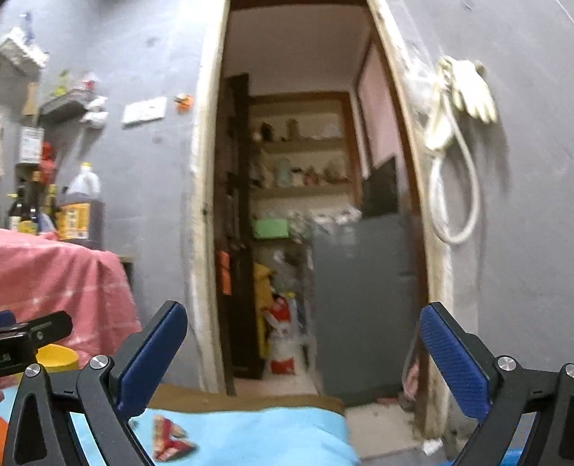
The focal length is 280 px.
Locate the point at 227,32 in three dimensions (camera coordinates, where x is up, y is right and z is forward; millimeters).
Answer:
(895, -277, 984)

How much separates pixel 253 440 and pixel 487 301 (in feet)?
2.453

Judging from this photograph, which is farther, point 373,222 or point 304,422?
point 373,222

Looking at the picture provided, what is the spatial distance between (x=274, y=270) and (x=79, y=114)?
1.402 meters

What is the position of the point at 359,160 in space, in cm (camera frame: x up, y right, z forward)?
(55.5, 55.3, 201.7)

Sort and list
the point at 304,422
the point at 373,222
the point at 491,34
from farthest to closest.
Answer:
the point at 373,222 → the point at 491,34 → the point at 304,422

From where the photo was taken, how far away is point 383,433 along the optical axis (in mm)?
808

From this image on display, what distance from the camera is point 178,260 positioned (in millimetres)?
757

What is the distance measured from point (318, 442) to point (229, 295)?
140.1 cm

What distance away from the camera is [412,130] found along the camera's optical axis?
31.73 inches

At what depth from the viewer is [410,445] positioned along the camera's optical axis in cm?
68.9

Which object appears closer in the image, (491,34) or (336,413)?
(336,413)

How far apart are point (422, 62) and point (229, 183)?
1242mm

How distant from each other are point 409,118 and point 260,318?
4.423 ft

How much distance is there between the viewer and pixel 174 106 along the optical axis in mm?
815

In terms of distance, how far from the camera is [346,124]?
2.079m

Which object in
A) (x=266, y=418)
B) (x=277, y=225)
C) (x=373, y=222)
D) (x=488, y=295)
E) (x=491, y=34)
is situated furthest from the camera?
(x=277, y=225)

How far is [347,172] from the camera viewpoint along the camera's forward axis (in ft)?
6.959

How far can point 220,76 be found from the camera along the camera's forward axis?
906 millimetres

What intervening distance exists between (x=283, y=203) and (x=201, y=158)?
1334mm

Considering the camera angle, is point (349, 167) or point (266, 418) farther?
point (349, 167)

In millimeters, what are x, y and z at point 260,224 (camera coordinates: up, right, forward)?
(60, -183, 1903)

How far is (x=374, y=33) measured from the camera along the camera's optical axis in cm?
95.3
